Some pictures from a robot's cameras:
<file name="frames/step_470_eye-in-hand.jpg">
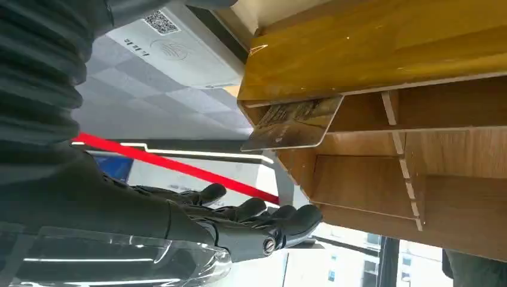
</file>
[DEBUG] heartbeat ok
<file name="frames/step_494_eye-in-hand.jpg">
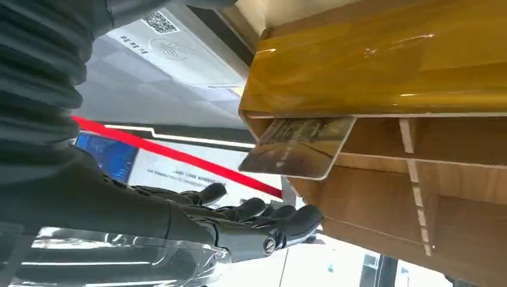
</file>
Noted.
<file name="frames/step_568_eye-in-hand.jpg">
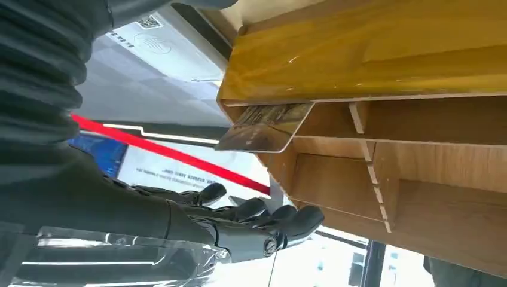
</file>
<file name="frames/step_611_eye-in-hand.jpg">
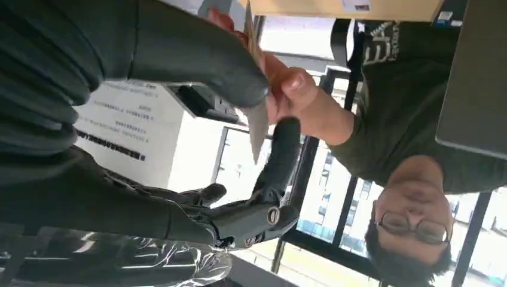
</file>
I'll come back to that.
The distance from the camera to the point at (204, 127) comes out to 343.7 centimetres.
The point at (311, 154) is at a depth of 328.3 centimetres.
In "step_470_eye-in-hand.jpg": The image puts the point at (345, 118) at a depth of 16.6 centimetres.
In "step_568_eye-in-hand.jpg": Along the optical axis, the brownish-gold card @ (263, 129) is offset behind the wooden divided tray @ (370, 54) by 2.1 centimetres.
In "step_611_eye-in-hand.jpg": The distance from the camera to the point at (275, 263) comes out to 345.1 centimetres.
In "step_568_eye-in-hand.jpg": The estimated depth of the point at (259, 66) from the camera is 17.7 centimetres.
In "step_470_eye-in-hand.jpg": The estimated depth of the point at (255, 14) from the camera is 19.5 centimetres.
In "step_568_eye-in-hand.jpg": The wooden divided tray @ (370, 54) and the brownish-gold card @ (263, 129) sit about 6.7 centimetres from each other.
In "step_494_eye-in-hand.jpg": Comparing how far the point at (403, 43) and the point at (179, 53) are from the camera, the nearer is the point at (403, 43).
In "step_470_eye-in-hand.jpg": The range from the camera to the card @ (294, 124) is 14.5 centimetres.
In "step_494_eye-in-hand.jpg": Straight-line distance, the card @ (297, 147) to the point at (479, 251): 16.6 centimetres.
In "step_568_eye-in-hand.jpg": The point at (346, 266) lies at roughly 315.3 centimetres from the camera.
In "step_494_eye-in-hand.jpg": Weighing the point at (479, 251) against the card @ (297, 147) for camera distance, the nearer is the card @ (297, 147).
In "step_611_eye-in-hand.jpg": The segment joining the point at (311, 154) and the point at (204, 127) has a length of 144.5 centimetres.
